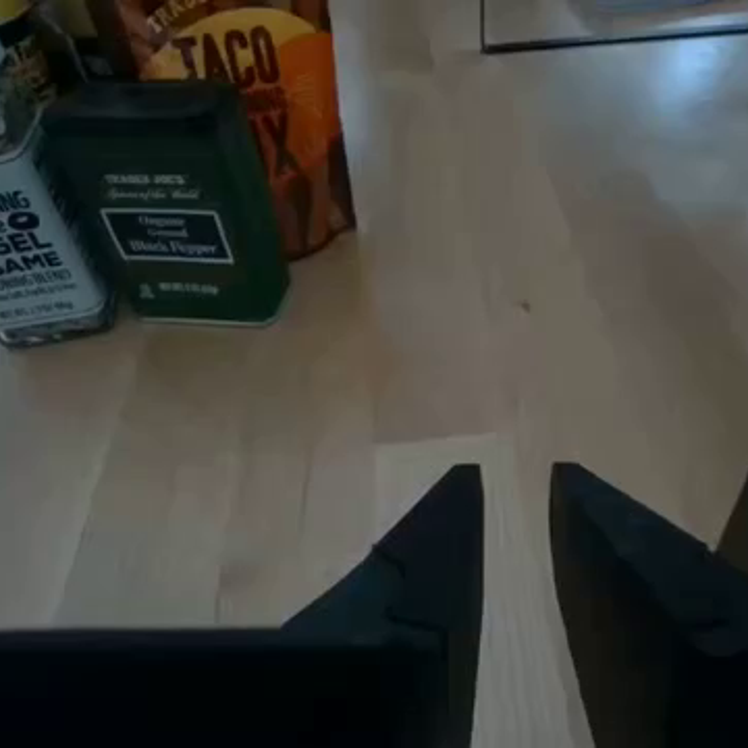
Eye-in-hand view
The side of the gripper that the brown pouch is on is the left.
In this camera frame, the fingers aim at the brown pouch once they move up.
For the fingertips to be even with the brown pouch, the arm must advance 17.1 cm.
